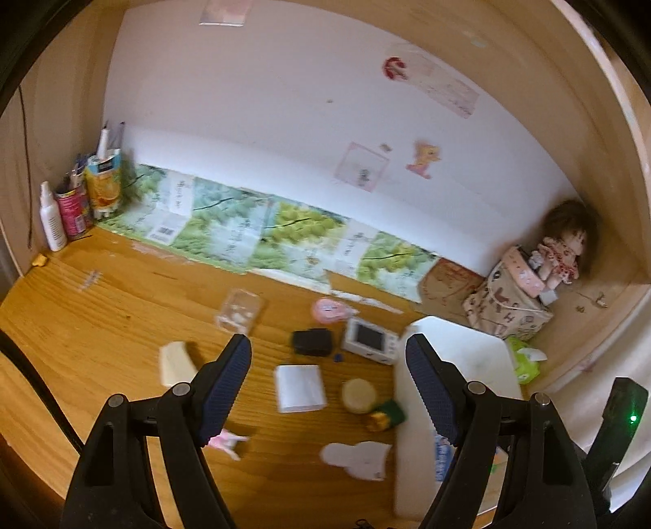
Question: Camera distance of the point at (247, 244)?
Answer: 45.8 cm

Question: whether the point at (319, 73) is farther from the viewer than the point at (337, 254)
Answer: no

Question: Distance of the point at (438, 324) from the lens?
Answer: 37.3 cm

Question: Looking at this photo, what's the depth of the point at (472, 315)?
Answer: 53.7 cm

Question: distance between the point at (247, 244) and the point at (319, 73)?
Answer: 32.9 cm

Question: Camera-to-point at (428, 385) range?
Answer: 8.4 cm

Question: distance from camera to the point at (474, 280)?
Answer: 54.8 cm

